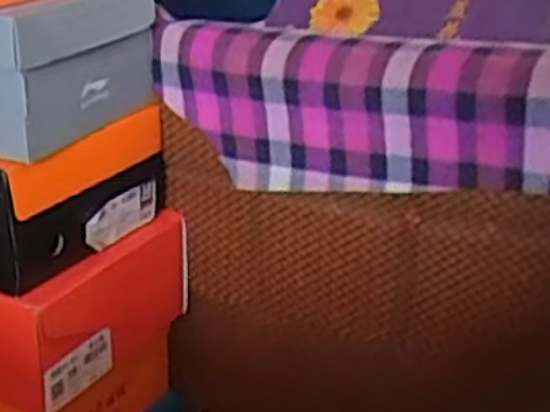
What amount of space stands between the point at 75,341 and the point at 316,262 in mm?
248

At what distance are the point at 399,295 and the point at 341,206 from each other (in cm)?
10.2

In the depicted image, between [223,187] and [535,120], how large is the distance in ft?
1.016

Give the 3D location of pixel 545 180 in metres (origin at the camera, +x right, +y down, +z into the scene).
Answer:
(0.210, -0.019, 0.754)

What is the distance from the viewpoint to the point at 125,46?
0.830 meters

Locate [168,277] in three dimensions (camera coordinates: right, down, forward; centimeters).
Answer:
(-11.2, 7.5, 94.9)

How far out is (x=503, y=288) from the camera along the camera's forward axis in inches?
32.42

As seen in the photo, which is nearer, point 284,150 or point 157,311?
point 284,150

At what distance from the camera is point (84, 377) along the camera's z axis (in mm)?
840

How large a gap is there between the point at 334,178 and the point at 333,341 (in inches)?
7.20

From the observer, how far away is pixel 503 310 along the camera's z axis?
832 mm

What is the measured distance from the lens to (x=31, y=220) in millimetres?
762

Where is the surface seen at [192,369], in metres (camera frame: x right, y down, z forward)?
(-0.093, 0.185, 1.024)

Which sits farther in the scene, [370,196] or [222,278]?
[222,278]

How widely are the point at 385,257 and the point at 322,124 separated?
0.142m

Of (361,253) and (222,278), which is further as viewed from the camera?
(222,278)

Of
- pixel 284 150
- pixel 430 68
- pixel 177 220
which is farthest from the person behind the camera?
pixel 177 220

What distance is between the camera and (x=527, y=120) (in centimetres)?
74.4

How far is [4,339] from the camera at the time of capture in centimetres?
79.5

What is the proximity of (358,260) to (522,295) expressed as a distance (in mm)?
150

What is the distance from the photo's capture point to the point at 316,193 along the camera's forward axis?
0.864 metres

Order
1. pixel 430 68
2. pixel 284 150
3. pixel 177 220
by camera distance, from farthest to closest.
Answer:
pixel 177 220
pixel 284 150
pixel 430 68

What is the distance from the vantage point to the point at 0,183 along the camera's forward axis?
72.5cm
